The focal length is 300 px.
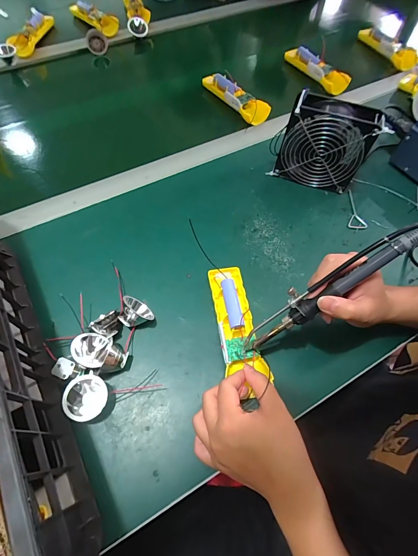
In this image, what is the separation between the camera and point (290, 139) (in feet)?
1.463

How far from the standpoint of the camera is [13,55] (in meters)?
0.615

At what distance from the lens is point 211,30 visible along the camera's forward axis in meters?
0.813

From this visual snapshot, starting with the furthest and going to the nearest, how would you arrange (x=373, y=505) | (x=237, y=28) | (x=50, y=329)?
1. (x=237, y=28)
2. (x=50, y=329)
3. (x=373, y=505)

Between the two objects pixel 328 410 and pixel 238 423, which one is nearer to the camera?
pixel 238 423

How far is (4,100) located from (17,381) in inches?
26.08

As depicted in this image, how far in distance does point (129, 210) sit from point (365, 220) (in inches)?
14.27

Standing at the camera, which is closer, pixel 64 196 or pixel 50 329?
pixel 50 329

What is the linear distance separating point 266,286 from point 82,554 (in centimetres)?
33.4

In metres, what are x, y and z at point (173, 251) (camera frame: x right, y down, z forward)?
(-0.051, -0.038, 0.435)

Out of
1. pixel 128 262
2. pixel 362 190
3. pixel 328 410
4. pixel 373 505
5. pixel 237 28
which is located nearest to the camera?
pixel 373 505

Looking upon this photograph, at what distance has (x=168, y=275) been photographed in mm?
420

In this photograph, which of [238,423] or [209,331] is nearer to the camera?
[238,423]

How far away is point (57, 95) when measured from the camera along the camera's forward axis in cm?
71.6

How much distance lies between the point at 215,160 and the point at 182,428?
41.0cm

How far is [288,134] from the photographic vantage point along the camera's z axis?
0.443 metres

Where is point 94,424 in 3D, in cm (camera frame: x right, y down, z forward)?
(-12.4, 15.9, 32.3)

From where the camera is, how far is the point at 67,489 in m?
0.285

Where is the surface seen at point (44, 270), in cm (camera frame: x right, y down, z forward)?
(-22.3, -1.0, 40.7)

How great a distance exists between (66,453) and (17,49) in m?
0.763

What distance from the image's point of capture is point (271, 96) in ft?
3.774

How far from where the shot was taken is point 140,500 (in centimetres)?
29.4

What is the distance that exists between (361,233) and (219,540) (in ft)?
1.569
